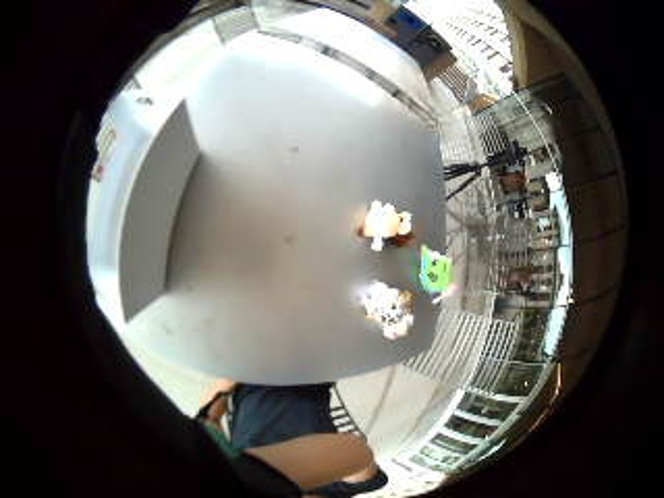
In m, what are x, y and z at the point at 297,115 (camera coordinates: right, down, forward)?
(-0.097, -0.308, 0.313)

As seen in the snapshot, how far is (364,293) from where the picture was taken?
0.385 meters

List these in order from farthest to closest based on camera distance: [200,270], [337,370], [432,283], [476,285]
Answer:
[476,285], [432,283], [337,370], [200,270]

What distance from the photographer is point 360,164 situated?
1.292 feet

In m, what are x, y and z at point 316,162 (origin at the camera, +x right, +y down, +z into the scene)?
(-0.047, -0.178, 0.337)

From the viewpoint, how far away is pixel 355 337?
0.372 metres

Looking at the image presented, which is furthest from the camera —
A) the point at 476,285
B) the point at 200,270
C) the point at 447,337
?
the point at 476,285

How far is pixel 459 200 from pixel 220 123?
221.5 cm

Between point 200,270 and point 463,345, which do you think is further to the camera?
point 463,345

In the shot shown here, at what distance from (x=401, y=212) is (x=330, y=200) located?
9.18 inches

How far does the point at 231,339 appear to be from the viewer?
24.2 cm

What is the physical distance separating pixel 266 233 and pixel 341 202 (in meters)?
0.182

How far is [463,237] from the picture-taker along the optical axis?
5.036ft

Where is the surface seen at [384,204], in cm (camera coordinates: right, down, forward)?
(13.4, -10.0, 42.3)

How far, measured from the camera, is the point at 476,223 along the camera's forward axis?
55.94 inches

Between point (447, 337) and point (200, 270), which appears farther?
point (447, 337)

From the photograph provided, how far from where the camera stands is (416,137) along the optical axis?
1.709ft

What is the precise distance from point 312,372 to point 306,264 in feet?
0.929

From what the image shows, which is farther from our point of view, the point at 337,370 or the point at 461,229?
the point at 461,229

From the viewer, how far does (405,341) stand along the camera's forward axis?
45.9 cm

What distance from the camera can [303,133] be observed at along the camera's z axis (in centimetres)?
32.2

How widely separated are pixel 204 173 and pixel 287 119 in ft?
0.732

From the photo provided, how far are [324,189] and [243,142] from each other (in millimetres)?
208
